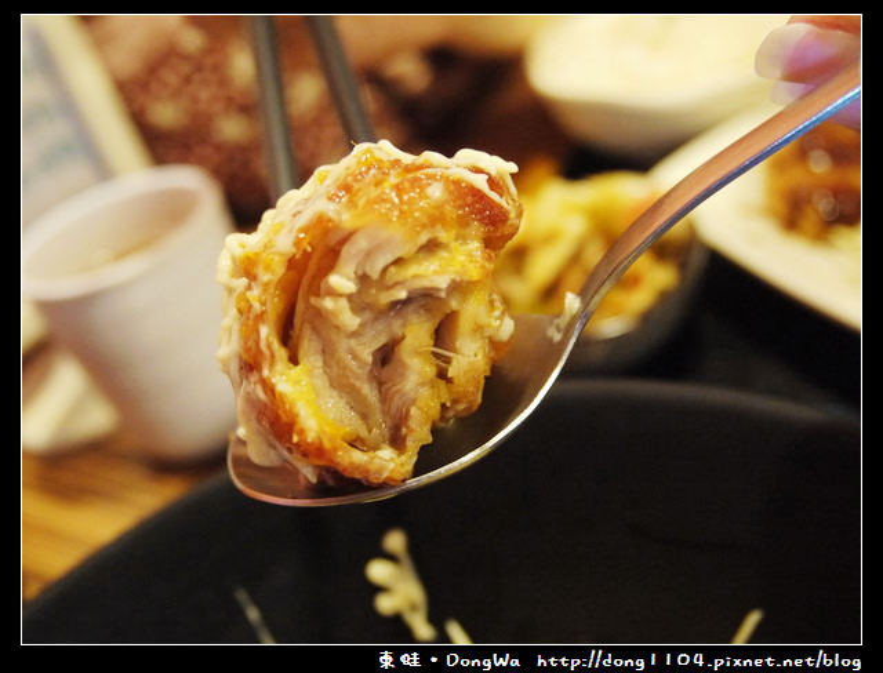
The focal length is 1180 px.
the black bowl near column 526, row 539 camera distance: 10 inches
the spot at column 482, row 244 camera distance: 8 inches
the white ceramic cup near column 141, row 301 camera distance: 11 inches
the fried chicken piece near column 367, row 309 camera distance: 8 inches
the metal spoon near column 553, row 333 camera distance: 8 inches
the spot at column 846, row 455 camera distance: 9 inches
